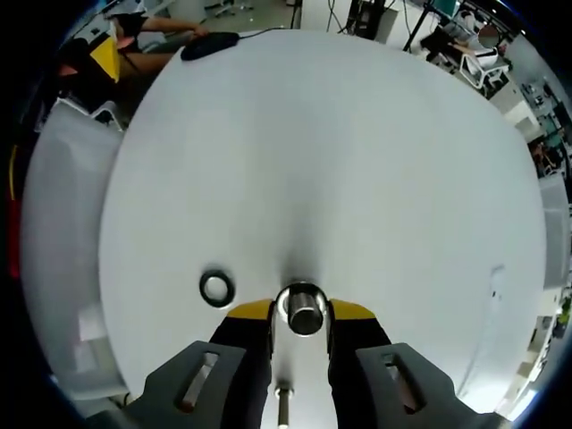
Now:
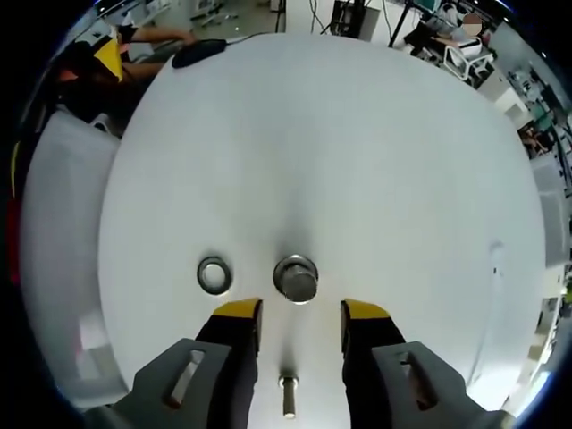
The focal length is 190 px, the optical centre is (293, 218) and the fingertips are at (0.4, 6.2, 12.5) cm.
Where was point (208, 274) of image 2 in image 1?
[210, 286]
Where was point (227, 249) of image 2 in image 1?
[230, 263]
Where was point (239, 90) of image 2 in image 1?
[250, 89]
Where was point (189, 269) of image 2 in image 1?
[190, 279]
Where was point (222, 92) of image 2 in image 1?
[233, 90]
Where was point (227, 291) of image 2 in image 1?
[229, 304]
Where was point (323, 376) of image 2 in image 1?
[316, 388]
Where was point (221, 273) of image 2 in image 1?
[223, 286]
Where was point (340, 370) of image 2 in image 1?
[326, 372]
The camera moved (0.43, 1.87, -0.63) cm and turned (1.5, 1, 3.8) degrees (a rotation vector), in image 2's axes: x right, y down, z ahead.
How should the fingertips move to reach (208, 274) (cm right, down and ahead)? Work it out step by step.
Match in image 1: (210, 286)
Lens distortion: too large to triangulate
Depth by eye ≈ 15.3 cm
Right of the camera ≈ -7.6 cm
Down from the camera ≈ 5.0 cm
Offset = (right, down, depth) - fingertips = (-7.6, 5.0, 15.3) - (0.4, 6.2, 12.5) = (-8.0, -1.2, 2.8) cm
Between the fingers? no
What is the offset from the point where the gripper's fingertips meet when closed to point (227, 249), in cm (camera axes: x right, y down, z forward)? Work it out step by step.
Match in image 1: (230, 263)
Lens distortion: small
Without the rotation = (230, 263) rotated by (-1.5, -1, -3.8) degrees = (229, 273)
Shift in y = 273 - 249 = 24 px
Pixels from centre = 273 - 218 = 55 px
Depth = (focal length × move down - pixels from centre × move ahead) / shift = (190 × 1.87 - 55 × (-0.63)) / 24 = (355.3 - (-34.65)) / 24 = 389.95 / 24 = 16.2 cm
Right of the camera ≈ -6.0 cm
Down from the camera ≈ 2.8 cm
Offset = (right, down, depth) - fingertips = (-6.0, 2.8, 16.2) - (0.4, 6.2, 12.5) = (-6.4, -3.4, 3.7) cm
Between the fingers? no
